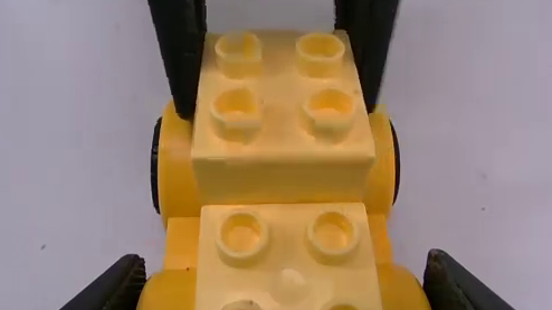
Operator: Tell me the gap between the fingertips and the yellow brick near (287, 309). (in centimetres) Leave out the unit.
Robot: 2.4
